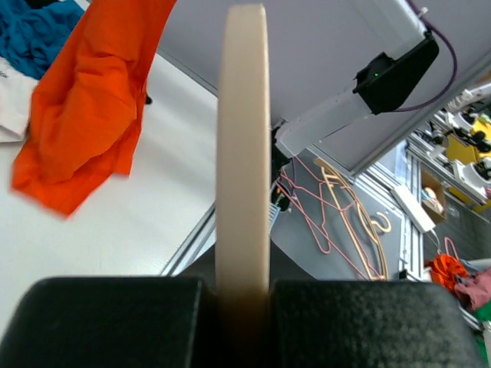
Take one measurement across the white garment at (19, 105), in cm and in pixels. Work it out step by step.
Actual size ≈ 11.9 cm
Edges: (19, 71), (19, 140)
Size in pixels = 140 − 71 = 69 px
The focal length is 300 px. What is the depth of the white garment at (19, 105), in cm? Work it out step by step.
Depth = focal length × actual size / size in pixels = 300 × 11.9 / 69 = 51.7 cm
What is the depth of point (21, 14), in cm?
55.1
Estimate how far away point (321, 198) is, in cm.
82.3
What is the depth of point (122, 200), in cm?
57.3
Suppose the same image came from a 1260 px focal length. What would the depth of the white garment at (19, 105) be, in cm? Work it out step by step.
Depth = focal length × actual size / size in pixels = 1260 × 11.9 / 69 = 217.3 cm
